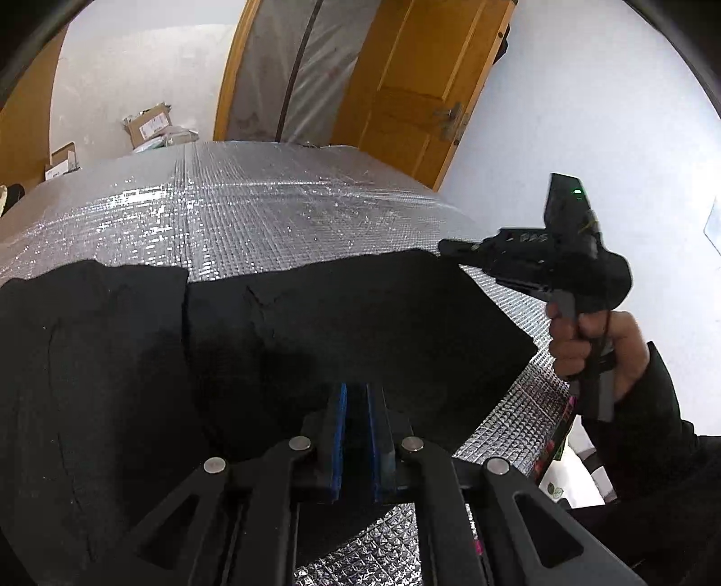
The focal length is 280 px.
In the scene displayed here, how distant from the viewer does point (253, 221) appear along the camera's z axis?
0.853ft

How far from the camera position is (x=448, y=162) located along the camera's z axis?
0.973 meters

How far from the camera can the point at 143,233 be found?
200 mm

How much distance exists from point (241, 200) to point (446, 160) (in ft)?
3.162

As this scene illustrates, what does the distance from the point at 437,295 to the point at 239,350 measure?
16.5cm

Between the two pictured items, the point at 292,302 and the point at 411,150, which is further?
the point at 411,150

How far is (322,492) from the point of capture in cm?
6.2

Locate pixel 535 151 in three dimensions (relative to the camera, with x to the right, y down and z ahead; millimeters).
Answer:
(653, -603, 725)

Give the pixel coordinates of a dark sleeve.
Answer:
(654, 428)

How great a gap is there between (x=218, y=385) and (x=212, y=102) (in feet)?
4.786

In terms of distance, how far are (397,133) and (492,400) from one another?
52.76 inches

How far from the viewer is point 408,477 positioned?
0.067m

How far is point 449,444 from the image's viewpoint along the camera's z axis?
14.5 cm

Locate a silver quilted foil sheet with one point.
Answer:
(271, 217)

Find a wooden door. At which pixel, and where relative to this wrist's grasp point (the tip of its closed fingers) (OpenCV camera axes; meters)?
(419, 90), offset (0.284, -1.055, 0.792)

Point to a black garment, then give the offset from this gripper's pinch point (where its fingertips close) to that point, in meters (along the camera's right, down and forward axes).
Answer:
(316, 343), offset (-0.024, -0.019, 0.029)

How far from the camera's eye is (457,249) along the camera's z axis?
23.5 cm

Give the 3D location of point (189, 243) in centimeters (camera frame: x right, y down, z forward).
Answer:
(-15.0, -6.4, 20.9)

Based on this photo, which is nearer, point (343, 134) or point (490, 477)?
point (490, 477)

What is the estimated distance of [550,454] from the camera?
0.159m

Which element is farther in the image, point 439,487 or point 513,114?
point 513,114
